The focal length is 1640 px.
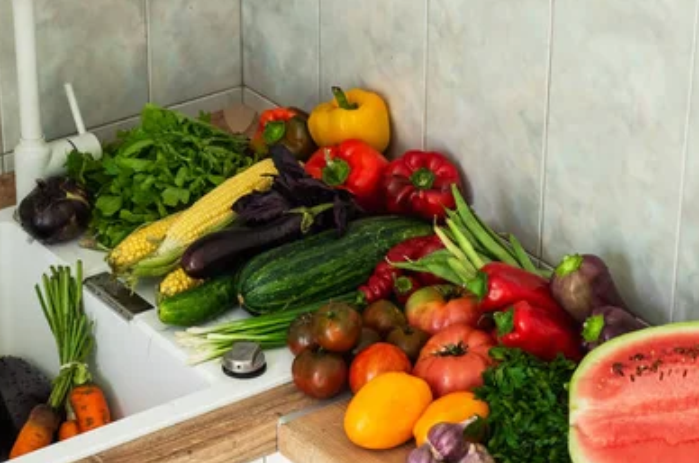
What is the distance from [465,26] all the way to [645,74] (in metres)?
0.34

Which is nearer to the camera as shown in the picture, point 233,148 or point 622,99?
point 622,99

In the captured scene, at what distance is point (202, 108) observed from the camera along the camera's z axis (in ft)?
9.25

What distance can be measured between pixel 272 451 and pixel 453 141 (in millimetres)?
587

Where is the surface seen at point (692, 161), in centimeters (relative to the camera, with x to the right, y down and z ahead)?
(42, -9, 205)

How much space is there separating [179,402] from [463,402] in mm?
381

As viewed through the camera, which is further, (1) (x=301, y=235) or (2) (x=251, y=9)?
(2) (x=251, y=9)

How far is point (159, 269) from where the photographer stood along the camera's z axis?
235 cm

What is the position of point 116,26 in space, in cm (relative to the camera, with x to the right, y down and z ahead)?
(-38, -33, 267)

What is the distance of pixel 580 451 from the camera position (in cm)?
183

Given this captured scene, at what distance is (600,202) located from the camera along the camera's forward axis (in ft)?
7.23

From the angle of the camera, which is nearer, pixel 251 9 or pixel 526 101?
pixel 526 101

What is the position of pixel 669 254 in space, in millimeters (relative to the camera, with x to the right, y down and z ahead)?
(409, 30, 2122)

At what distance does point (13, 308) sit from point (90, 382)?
30 centimetres

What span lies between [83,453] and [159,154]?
2.02 feet

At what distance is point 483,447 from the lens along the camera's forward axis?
6.36 feet

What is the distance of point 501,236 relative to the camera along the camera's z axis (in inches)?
92.9

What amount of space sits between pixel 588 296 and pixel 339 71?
0.74 metres

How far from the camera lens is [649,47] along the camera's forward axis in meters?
2.06

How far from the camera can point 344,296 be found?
2277 mm

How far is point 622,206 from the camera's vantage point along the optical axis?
2.17m
